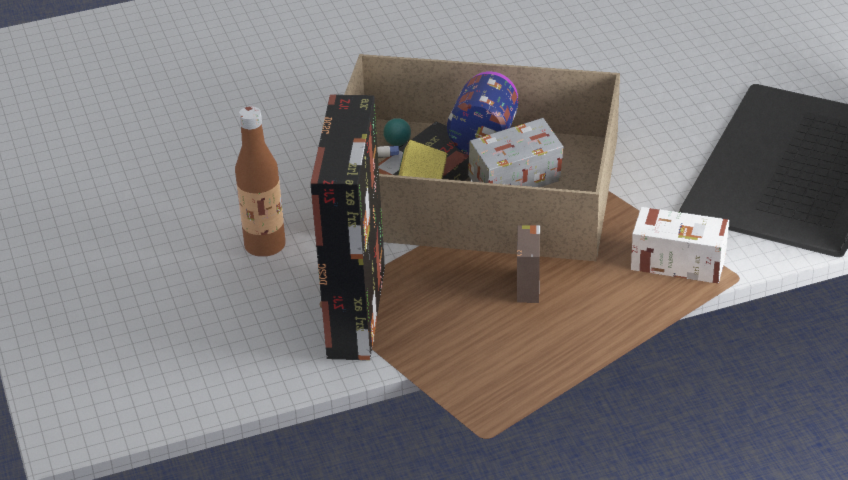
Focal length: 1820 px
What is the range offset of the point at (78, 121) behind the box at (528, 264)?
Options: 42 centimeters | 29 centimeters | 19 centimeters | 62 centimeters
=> 42 centimeters
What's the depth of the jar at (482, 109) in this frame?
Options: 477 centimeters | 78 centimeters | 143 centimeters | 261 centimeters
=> 261 centimeters
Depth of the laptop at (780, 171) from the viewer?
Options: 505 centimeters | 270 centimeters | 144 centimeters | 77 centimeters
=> 270 centimeters
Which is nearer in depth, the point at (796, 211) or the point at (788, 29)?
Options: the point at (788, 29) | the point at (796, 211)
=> the point at (796, 211)
